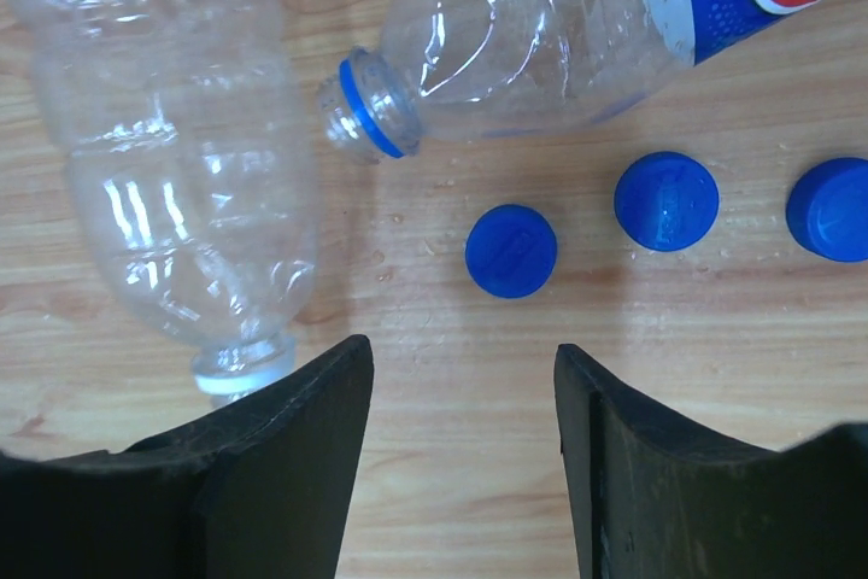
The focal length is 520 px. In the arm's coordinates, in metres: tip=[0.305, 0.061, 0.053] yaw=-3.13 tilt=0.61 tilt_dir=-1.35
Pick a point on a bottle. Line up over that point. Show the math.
Bottle: at (169, 97)
Where the gripper would land: (482, 305)
Offset right in the image ≈ -0.067 m
Offset up in the image ≈ 0.069 m
Image right, in the arm's axes = (cos(yaw), sin(yaw)) = (cos(-3.13), sin(-3.13)) = (-1.000, -0.012)
Image up, in the arm's axes = (-sin(yaw), cos(yaw)) = (0.012, -1.000)
Move = offset right × image right + offset up × image up = -0.067 × (-1.000, -0.012) + 0.069 × (0.012, -1.000) = (0.068, -0.068) m
Target = tip + move = (0.305, 0.061) + (0.068, -0.068) = (0.373, -0.007) m
Distance to move = √(0.068² + (-0.068)²) = 0.096 m
Lined up to begin with (within 0.02 m)? 0.096 ≥ 0.02, so no
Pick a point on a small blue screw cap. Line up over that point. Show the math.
Small blue screw cap: at (666, 189)
Where the gripper would land: (482, 305)
Offset right in the image ≈ 0.058 m
Offset up in the image ≈ 0.042 m
Image right, in the arm's axes = (cos(yaw), sin(yaw)) = (cos(-3.13), sin(-3.13)) = (-1.000, -0.012)
Image up, in the arm's axes = (-sin(yaw), cos(yaw)) = (0.012, -1.000)
Move = offset right × image right + offset up × image up = 0.058 × (-1.000, -0.012) + 0.042 × (0.012, -1.000) = (-0.057, -0.043) m
Target = tip + move = (0.305, 0.061) + (-0.057, -0.043) = (0.248, 0.018) m
Distance to move = √((-0.057)² + (-0.043)²) = 0.071 m
Lined up to begin with (within 0.02 m)? 0.071 ≥ 0.02, so no
